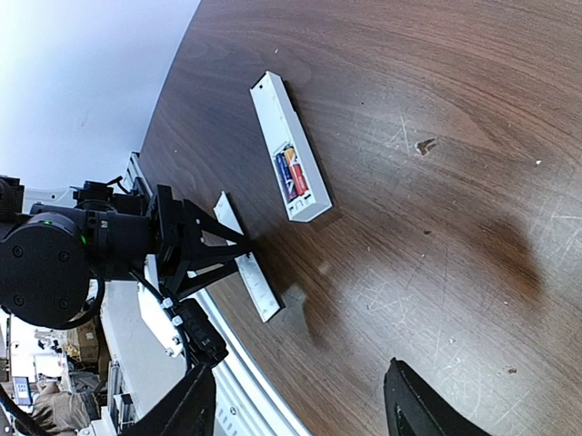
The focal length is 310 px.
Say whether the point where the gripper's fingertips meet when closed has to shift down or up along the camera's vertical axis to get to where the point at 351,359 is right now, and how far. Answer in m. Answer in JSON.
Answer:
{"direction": "down", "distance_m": 0.053}

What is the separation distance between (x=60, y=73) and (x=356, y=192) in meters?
0.630

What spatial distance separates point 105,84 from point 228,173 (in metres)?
0.434

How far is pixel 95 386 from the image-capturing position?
227.0 centimetres

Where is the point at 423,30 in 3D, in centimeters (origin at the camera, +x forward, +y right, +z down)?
(19.1, 9.7, -14.1)

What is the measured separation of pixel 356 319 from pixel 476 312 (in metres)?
0.088

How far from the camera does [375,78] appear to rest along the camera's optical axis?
22.0cm

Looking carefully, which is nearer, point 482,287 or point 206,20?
point 482,287

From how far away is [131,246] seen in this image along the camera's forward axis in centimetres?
21.4

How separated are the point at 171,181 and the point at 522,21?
0.488 metres

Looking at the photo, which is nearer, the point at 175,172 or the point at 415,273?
the point at 415,273

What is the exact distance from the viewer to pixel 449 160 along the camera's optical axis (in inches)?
6.97

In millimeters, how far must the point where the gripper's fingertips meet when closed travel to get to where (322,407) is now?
172

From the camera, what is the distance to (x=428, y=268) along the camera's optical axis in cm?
18.1

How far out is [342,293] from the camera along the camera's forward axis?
0.740ft

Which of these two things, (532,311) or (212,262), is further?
(212,262)

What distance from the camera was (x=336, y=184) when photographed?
0.239 m

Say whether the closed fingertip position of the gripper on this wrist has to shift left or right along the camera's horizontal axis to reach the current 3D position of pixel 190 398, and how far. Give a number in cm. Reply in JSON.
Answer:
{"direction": "left", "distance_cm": 3.0}

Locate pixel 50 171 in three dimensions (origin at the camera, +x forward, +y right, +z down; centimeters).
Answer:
(54.2, -55.6, -10.2)

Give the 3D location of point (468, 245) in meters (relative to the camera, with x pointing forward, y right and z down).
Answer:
(0.164, 0.104, 0.018)

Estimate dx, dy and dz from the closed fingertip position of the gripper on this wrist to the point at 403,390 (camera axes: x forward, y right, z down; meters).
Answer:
(-0.016, 0.030, -0.004)

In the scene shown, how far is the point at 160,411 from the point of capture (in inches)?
2.41

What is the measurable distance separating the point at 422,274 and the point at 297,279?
0.361ft

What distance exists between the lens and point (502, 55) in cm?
15.0

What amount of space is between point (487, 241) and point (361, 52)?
7.05 inches

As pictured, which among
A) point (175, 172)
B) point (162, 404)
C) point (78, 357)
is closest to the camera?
point (162, 404)

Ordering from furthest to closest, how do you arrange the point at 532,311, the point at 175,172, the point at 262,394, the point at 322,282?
the point at 175,172
the point at 262,394
the point at 322,282
the point at 532,311
